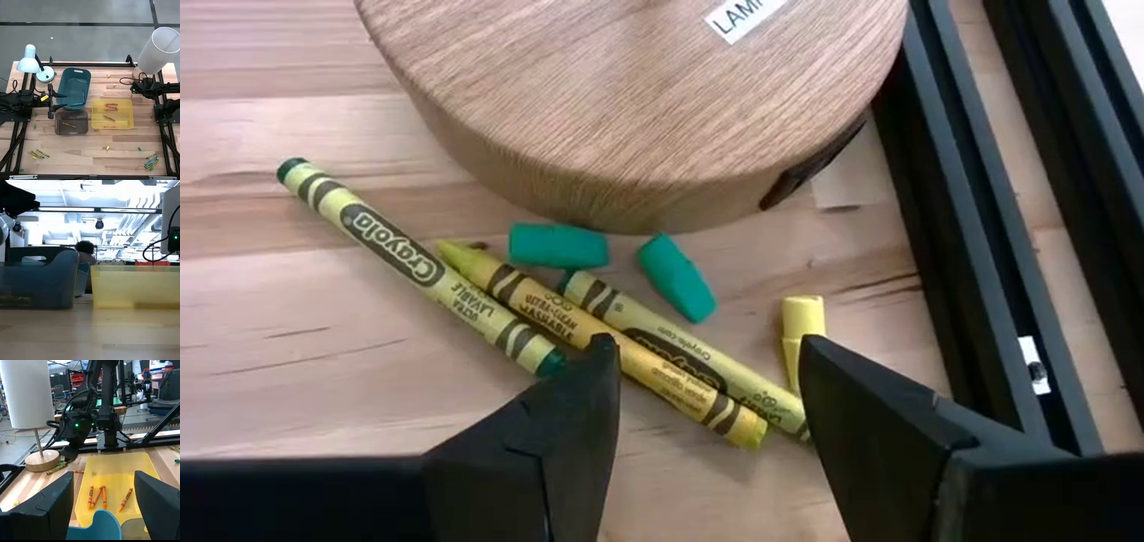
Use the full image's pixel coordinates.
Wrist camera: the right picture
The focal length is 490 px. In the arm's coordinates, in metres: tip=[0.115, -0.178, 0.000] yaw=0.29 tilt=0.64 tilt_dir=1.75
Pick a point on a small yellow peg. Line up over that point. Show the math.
Small yellow peg: at (804, 315)
Where the gripper would land: (708, 360)
Error right in the image ≈ 0.024 m
Error up in the image ≈ 0.012 m
Image right, in the arm's axes = (cos(yaw), sin(yaw)) = (cos(0.29), sin(0.29)) = (0.958, 0.286)
Image up, in the arm's axes = (-sin(yaw), cos(yaw)) = (-0.286, 0.958)
Move = error right × image right + error up × image up = 0.024 × (0.958, 0.286) + 0.012 × (-0.286, 0.958) = (0.020, 0.018) m
Goal = tip + move = (0.115, -0.178) + (0.020, 0.018) = (0.135, -0.160) m
Length of the move = √(0.020² + 0.018²) = 0.027 m
Already lined up (within 0.02 m)? 0.027 ≥ 0.02, so no
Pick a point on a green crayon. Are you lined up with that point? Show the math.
Green crayon: at (370, 226)
Where the gripper would land: (708, 360)
Error right in the image ≈ -0.085 m
Error up in the image ≈ 0.031 m
Image right, in the arm's axes = (cos(yaw), sin(yaw)) = (cos(0.29), sin(0.29)) = (0.958, 0.286)
Image up, in the arm's axes = (-sin(yaw), cos(yaw)) = (-0.286, 0.958)
Move = error right × image right + error up × image up = -0.085 × (0.958, 0.286) + 0.031 × (-0.286, 0.958) = (-0.090, 0.005) m
Goal = tip + move = (0.115, -0.178) + (-0.090, 0.005) = (0.025, -0.173) m
Length of the move = √((-0.090)² + 0.005²) = 0.090 m
Lined up (within 0.02 m)? 0.090 ≥ 0.02, so no
